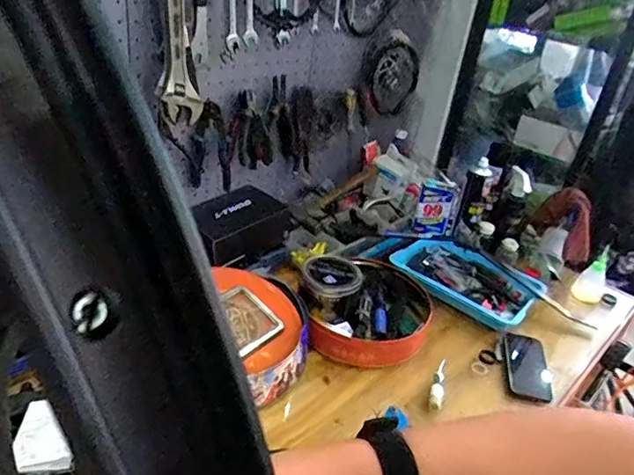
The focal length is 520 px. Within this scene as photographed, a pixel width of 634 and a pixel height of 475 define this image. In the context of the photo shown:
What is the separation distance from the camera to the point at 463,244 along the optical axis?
124.0cm

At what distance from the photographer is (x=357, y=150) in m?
1.406

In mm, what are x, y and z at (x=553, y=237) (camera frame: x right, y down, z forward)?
(636, 1, 1402)

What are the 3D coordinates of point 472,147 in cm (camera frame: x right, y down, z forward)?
(45.1, -26.2, 151.1)

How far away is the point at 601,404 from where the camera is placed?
1.841 meters

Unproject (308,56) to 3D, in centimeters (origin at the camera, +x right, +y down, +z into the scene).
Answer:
(-1.8, -40.0, 115.1)

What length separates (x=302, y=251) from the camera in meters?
1.220

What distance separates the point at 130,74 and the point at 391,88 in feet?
2.325

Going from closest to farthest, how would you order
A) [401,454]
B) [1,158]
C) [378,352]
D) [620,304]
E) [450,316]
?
[401,454]
[1,158]
[378,352]
[450,316]
[620,304]

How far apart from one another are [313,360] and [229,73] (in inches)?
22.92

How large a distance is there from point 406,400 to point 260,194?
1.761 feet

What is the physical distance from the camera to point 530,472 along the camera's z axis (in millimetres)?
301

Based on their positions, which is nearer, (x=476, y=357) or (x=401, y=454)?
(x=401, y=454)

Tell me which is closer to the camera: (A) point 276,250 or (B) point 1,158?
(B) point 1,158

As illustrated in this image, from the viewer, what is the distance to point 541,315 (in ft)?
3.968

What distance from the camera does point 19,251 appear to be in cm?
83.4

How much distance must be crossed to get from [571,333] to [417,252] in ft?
1.334

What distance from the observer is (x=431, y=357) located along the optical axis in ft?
3.324

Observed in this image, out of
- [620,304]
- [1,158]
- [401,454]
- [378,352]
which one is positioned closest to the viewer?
[401,454]

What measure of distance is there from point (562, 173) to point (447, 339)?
68.6cm

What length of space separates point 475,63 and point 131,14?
885mm

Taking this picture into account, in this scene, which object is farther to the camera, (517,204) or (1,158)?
(517,204)

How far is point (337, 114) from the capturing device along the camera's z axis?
1.302 metres
